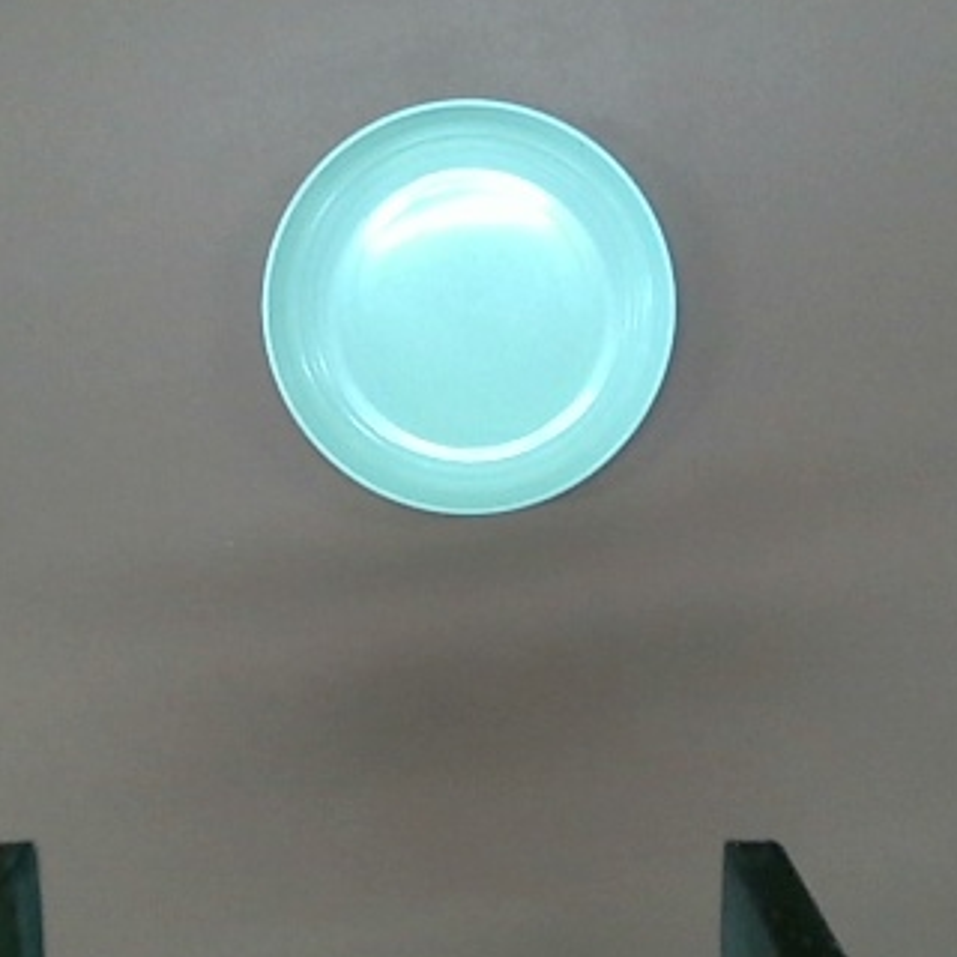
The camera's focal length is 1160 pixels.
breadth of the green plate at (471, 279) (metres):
0.196
